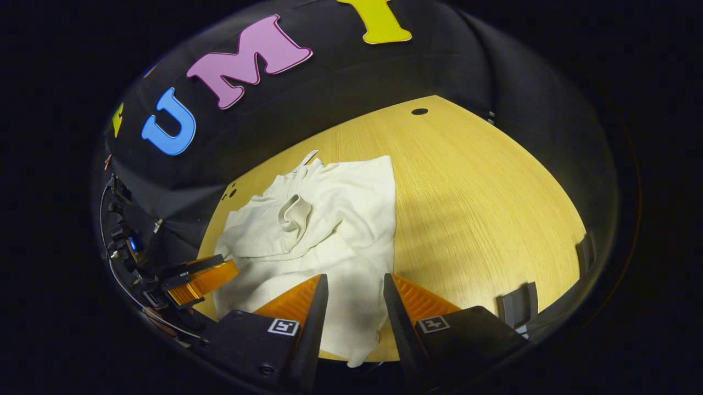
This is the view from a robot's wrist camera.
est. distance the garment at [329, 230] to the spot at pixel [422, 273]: 17 cm
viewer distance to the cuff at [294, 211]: 31 cm
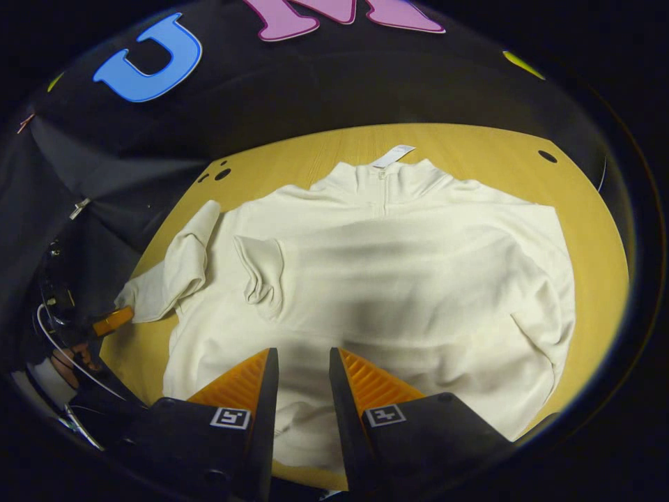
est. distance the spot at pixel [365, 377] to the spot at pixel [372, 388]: 1 cm
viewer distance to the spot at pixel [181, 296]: 28 cm
